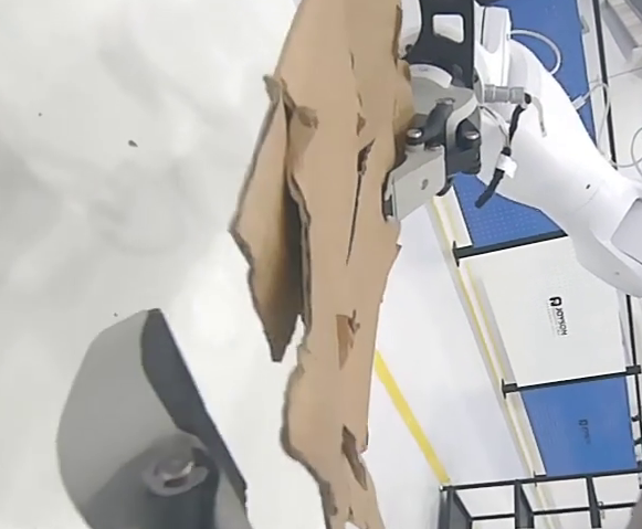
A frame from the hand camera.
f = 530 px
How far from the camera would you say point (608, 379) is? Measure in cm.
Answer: 346.9cm
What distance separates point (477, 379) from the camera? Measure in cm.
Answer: 340.9cm
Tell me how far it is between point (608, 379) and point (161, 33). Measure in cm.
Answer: 386.8cm
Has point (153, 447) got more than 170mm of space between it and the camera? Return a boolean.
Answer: false
